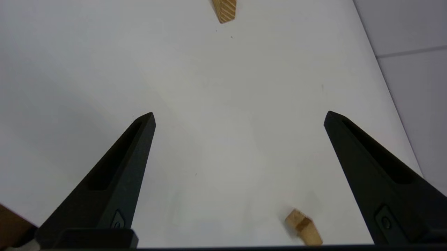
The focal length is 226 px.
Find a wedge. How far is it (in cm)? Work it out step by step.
Pixel: (303, 228)
Endpoints: (298, 236), (312, 221)
Span in the image = √((312 − 298)² + (236 − 221)²) = 21 px
Real span ≈ 3.7 cm
Distance = focal length × real span / span in the image = 226 × 3.7 / 21 = 39.8 cm
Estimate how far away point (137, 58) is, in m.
0.28
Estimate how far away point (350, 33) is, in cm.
43.3
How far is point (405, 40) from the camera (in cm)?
40.6
